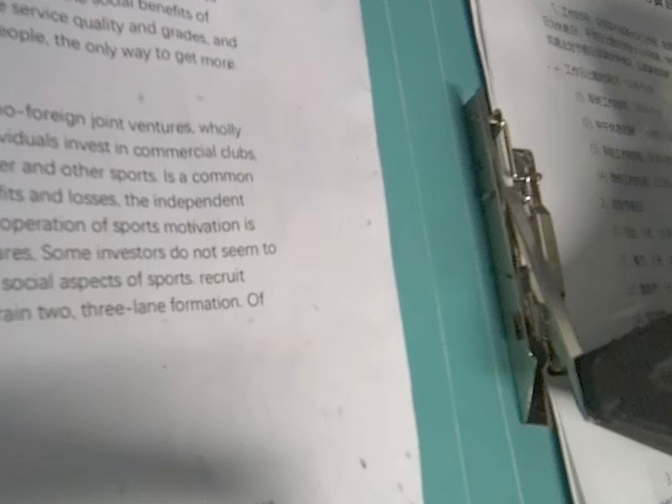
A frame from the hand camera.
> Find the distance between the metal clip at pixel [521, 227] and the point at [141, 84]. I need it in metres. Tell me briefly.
0.116 metres or so.
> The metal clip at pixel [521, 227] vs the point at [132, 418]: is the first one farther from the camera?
yes
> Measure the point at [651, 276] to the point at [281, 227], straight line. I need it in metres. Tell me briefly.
They're about 0.152 metres apart.
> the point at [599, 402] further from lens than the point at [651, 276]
no
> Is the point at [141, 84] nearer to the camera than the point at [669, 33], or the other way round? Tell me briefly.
The point at [141, 84] is closer to the camera.
